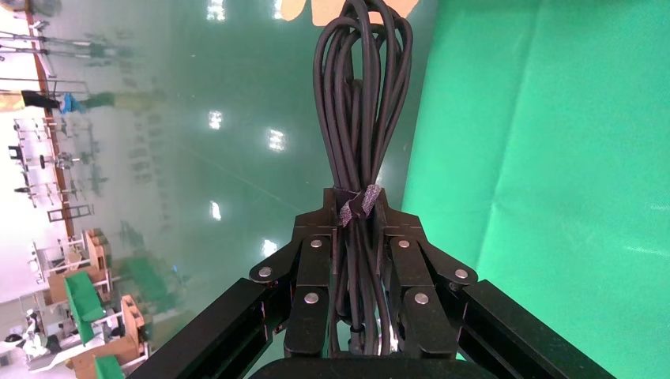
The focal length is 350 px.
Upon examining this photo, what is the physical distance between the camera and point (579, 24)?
0.979ft

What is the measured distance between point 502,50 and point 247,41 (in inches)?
16.23

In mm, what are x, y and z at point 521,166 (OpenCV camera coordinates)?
(192, -28, 355)

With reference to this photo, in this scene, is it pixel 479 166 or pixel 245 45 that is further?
pixel 245 45

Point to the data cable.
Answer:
(362, 94)

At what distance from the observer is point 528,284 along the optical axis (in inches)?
14.79

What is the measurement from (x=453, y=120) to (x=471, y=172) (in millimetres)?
63

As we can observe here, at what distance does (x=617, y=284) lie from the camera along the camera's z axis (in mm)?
322

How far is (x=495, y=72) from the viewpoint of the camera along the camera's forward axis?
0.351 metres

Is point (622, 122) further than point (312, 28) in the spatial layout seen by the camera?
No

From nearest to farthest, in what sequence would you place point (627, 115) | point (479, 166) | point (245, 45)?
point (627, 115)
point (479, 166)
point (245, 45)

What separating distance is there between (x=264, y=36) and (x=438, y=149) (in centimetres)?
33.7

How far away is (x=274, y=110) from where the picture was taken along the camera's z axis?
56.9 cm

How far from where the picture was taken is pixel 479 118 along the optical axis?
0.372m

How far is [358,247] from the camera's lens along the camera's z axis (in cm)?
15.1

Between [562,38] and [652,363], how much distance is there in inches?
12.22

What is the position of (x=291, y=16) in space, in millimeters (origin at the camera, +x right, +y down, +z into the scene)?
(-65, -257, 498)

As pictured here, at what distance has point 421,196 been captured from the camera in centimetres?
44.2
